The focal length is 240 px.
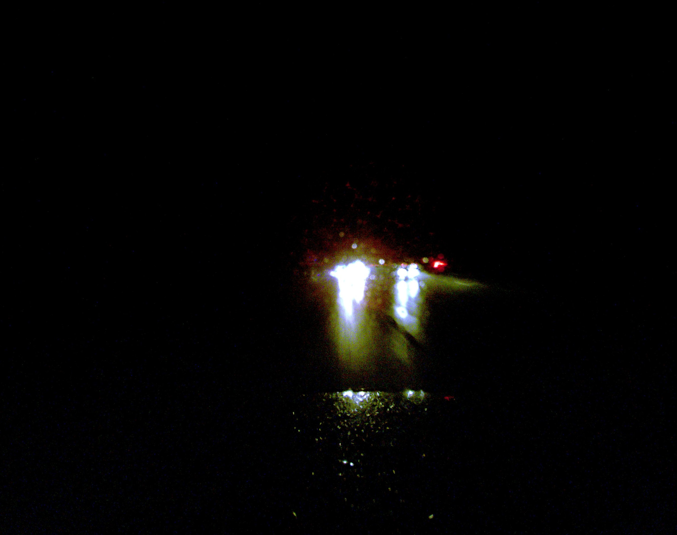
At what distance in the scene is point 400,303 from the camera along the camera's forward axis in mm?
10142

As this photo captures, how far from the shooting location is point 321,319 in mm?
7452

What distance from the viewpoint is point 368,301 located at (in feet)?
36.6

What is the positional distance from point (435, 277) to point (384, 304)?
17.1m

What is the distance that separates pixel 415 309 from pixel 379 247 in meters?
6.47

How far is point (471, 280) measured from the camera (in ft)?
60.7

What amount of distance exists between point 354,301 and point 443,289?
7.69m

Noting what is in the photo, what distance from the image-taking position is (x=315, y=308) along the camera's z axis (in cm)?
944

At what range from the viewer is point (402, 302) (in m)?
10.4

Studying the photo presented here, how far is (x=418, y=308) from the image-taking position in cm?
888

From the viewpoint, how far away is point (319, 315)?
816cm

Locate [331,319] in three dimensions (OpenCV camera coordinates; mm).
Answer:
(-257, 1559, 7496)

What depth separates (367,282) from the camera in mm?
22656

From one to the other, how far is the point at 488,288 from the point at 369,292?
7.69 metres

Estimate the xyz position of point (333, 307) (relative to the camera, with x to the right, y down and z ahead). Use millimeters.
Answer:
(-250, 1503, 9612)

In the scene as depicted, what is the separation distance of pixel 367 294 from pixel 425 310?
4987 millimetres

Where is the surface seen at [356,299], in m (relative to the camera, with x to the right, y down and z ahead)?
(0.78, 1.41, 11.45)
